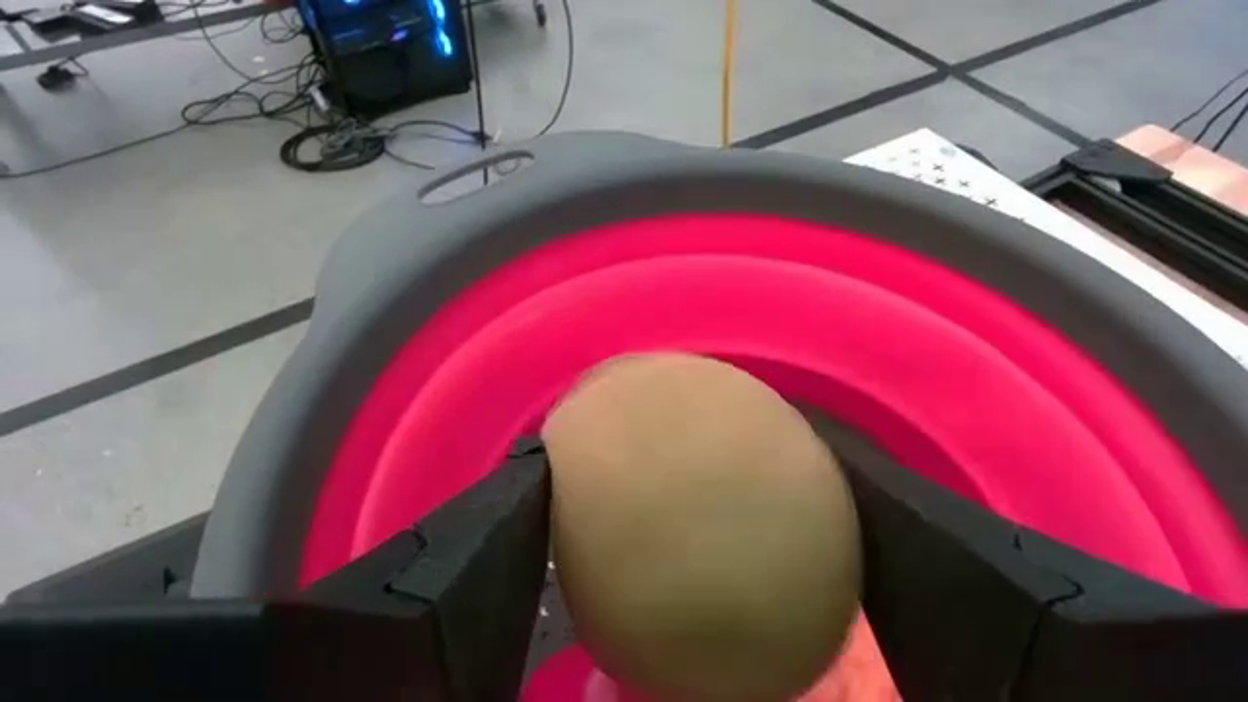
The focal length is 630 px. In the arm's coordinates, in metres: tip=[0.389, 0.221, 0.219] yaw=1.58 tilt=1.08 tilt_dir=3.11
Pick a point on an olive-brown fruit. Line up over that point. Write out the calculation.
Olive-brown fruit: pixel (702, 515)
Where the gripper would land: (687, 467)
Offset right in the picture ≈ 0.000 m
Offset up in the picture ≈ -0.017 m
Picture right, in the arm's axes = (cos(yaw), sin(yaw)) = (cos(1.58), sin(1.58)) = (-0.009, 1.000)
Picture up, in the arm's axes = (-sin(yaw), cos(yaw)) = (-1.000, -0.009)
Move = offset right × picture right + offset up × picture up = 0.000 × (-0.009, 1.000) + (-0.017) × (-1.000, -0.009) = (0.017, 0.000) m
Target = tip + move = (0.389, 0.221) + (0.017, 0.000) = (0.406, 0.221) m
Distance to move = √(0.017² + 0.000²) = 0.017 m
Lined up already (within 0.02 m)? 0.017 < 0.02, so yes
